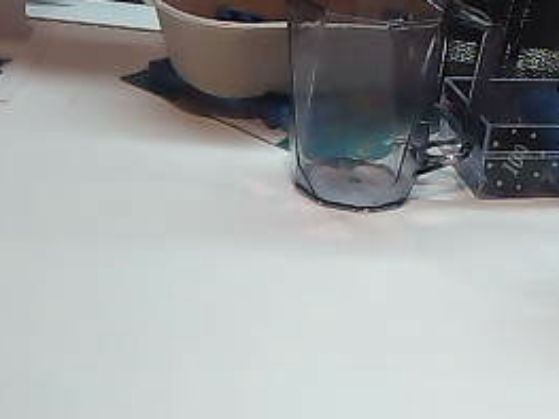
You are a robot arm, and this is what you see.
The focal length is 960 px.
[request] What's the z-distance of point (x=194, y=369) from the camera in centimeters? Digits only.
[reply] 37.0
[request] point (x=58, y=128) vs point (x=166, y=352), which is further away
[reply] point (x=58, y=128)
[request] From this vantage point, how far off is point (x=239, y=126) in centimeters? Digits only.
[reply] 58.0
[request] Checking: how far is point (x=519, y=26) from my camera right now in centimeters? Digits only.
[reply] 59.7
